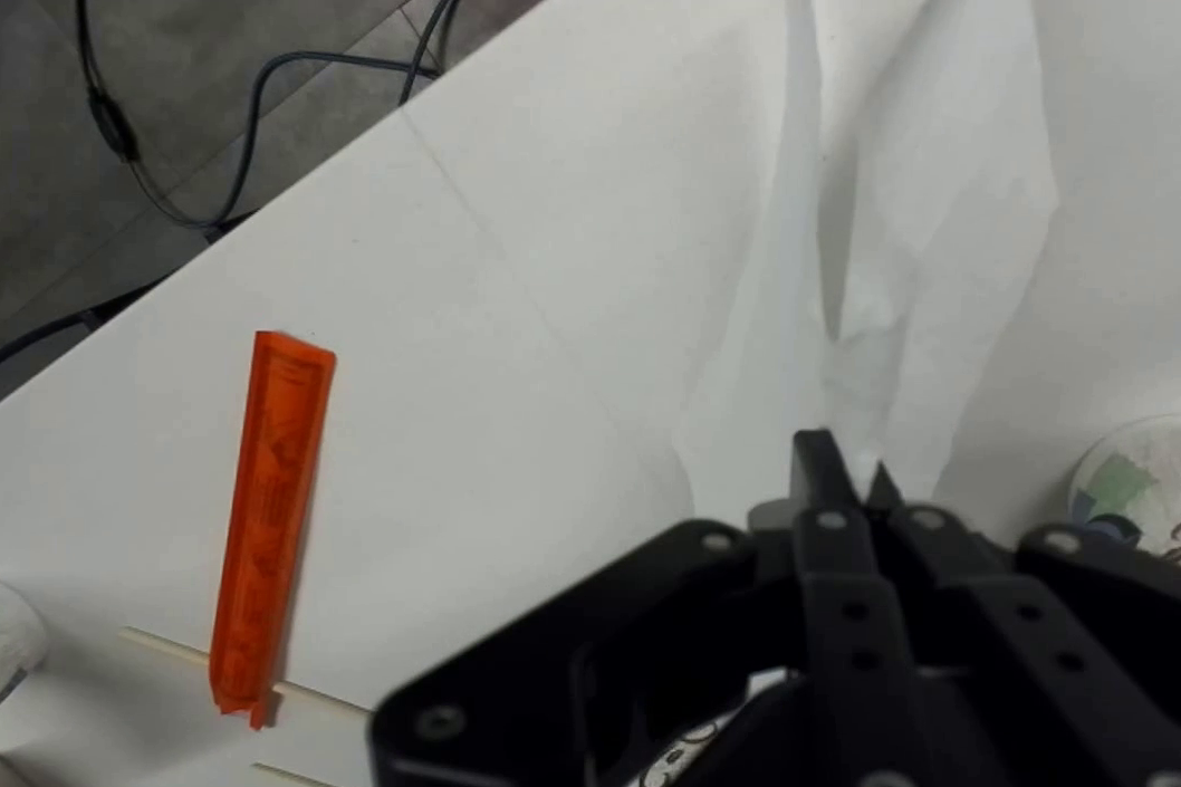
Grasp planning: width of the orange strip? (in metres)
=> about 0.031 m
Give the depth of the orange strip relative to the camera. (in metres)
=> about 0.339 m
